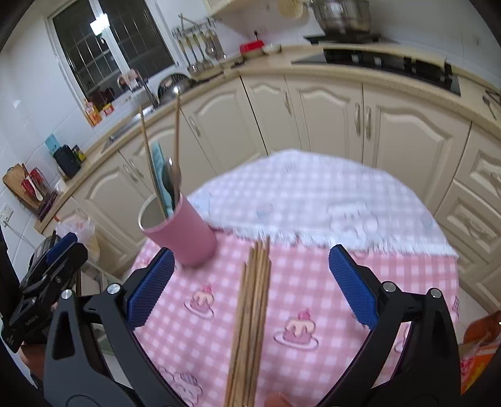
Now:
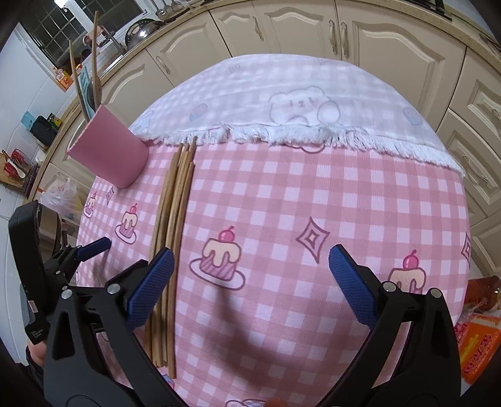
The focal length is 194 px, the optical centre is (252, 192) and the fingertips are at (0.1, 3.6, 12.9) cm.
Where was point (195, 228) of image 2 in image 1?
[278, 311]
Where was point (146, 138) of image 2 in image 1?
[216, 227]
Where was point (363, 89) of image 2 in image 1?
[393, 200]
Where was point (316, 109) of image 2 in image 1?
[362, 221]
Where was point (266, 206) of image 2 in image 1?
[331, 295]
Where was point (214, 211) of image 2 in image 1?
[293, 299]
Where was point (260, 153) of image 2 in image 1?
[325, 257]
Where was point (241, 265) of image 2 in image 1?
[316, 334]
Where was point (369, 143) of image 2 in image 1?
[396, 248]
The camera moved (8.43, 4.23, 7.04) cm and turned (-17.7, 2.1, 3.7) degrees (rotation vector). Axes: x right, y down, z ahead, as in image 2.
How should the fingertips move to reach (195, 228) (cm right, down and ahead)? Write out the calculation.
Same point in image 1: (278, 311)
Lens distortion: too large to triangulate
Estimated depth ≈ 17.5 cm
Right of the camera ≈ -5.3 cm
Down from the camera ≈ 3.4 cm
Offset = (right, down, depth) − fingertips = (-5.3, 3.4, 17.5) − (0.1, 3.6, 12.9) = (-5.4, -0.2, 4.6) cm
Is that point where the fingertips would close? no
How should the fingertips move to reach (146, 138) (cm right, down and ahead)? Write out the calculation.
Same point in image 1: (216, 227)
Lens distortion: too large to triangulate
Estimated depth ≈ 25.3 cm
Right of the camera ≈ -15.9 cm
Down from the camera ≈ -8.1 cm
Offset = (right, down, depth) − fingertips = (-15.9, -8.1, 25.3) − (0.1, 3.6, 12.9) = (-16.0, -11.7, 12.4) cm
Is that point where the fingertips would close? no
